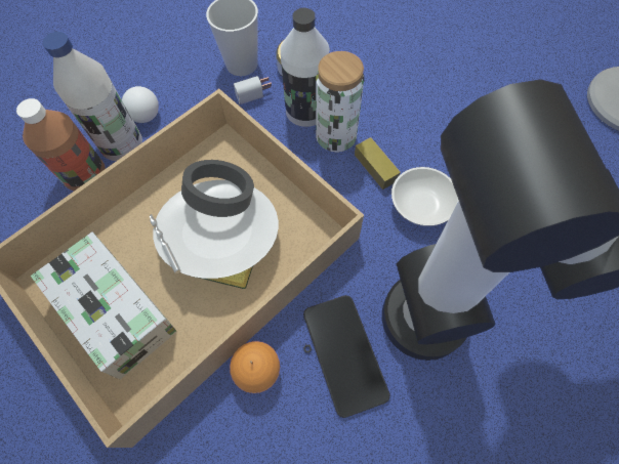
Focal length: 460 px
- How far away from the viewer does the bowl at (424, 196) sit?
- about 69.6 cm
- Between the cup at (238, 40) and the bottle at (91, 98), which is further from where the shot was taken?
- the cup
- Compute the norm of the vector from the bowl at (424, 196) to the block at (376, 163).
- about 8.7 cm
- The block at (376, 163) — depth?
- about 69.7 cm
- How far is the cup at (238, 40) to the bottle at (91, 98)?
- about 24.5 cm
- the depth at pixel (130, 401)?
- about 57.9 cm
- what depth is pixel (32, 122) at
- about 58.9 cm
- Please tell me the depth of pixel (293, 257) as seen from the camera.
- about 65.8 cm
